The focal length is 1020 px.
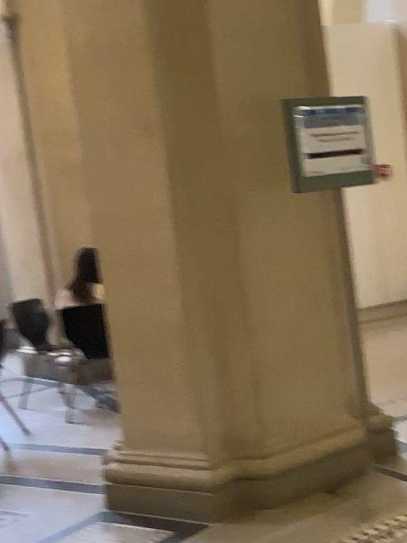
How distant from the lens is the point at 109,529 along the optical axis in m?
4.61

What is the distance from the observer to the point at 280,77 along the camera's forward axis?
473 cm

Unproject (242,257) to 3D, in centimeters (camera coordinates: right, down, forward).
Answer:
(18, -6, 466)

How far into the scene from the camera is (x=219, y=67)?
4.61 meters

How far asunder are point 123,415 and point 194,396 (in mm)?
395

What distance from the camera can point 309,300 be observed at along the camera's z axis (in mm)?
4863

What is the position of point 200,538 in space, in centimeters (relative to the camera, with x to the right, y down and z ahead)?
(-2, 114, 434)

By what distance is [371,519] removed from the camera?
13.9ft

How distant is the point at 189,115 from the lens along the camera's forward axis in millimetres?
4610

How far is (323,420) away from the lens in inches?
193

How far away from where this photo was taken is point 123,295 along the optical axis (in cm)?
478

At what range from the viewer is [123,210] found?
472 cm

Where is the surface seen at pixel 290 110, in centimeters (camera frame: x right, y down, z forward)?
(37, -69, 436)
